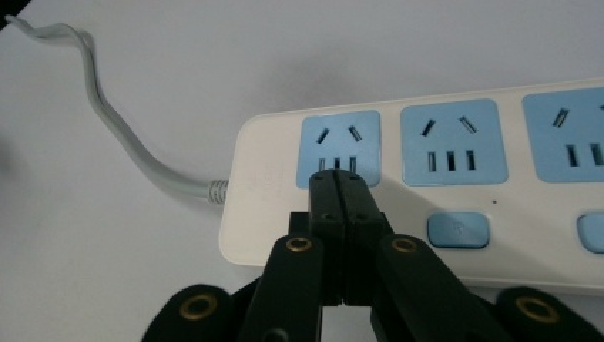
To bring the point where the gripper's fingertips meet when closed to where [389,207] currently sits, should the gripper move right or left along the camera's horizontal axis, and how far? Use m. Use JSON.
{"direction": "right", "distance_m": 0.023}

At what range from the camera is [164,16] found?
0.866 ft

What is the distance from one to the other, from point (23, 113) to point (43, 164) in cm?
8.1

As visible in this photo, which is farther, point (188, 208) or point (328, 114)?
point (188, 208)

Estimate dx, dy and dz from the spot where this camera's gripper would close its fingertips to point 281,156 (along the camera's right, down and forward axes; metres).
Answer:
(-0.018, -0.013, 0.022)

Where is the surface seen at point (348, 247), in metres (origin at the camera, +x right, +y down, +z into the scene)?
(0.011, 0.018, 0.074)

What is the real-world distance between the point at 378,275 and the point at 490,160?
0.066 metres

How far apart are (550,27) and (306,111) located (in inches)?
4.87

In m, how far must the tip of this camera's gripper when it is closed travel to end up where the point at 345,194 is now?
0.028

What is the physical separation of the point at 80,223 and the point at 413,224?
20.9cm

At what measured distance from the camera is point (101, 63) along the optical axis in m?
0.268

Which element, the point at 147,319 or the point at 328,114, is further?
the point at 147,319

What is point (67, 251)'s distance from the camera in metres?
0.197

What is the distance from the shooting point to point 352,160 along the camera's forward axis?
125 millimetres

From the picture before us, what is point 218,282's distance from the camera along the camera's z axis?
0.153 meters

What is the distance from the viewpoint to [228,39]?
0.223 m

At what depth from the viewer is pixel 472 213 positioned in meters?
0.101

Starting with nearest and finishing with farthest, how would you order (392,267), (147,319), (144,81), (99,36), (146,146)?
(392,267) < (147,319) < (146,146) < (144,81) < (99,36)

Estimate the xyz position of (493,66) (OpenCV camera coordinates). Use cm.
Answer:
(9.3, -5.1, 14.9)

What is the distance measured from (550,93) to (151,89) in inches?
9.33

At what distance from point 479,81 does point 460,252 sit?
0.300 ft

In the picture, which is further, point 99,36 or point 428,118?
point 99,36

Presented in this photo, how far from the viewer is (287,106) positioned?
18.1cm

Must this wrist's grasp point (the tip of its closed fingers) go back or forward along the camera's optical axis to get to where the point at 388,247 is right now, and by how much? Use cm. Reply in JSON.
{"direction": "back", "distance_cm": 4.5}

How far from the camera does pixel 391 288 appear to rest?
60 mm

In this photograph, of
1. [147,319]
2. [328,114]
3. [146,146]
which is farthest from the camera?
[146,146]

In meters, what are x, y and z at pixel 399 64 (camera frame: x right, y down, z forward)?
(0.053, -0.057, 0.167)
